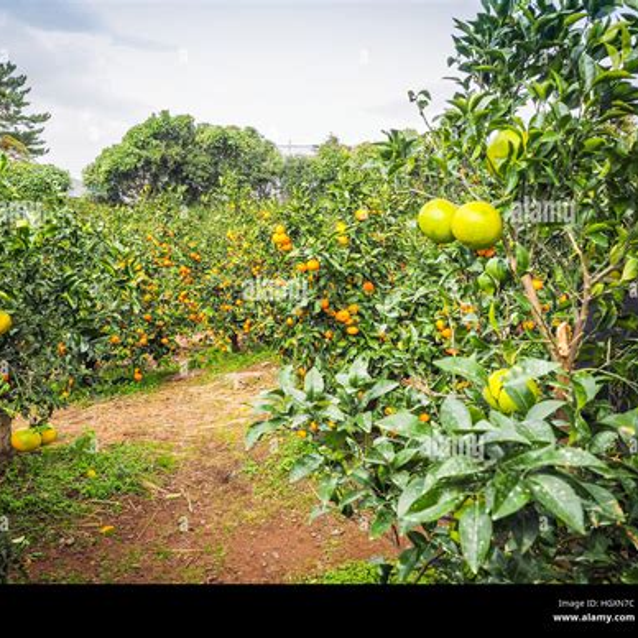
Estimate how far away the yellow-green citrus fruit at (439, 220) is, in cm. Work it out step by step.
Edge pixels: (437, 198), (437, 243)
Physical size ≈ 12.7 cm
Size in pixels = 243 - 198 = 45 px
Focal length ≈ 530 px
Distance = focal length × physical size / size in pixels = 530 × 12.7 / 45 = 149.6 cm
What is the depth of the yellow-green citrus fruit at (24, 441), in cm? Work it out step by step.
Edge pixels: (10, 440), (41, 440)
Physical size ≈ 19.0 cm
Size in pixels = 41 - 10 = 31 px
Distance = focal length × physical size / size in pixels = 530 × 19.0 / 31 = 324.8 cm
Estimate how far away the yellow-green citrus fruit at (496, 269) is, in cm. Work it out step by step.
Edge pixels: (498, 256), (498, 282)
Physical size ≈ 7.5 cm
Size in pixels = 282 - 256 = 26 px
Distance = focal length × physical size / size in pixels = 530 × 7.5 / 26 = 152.9 cm
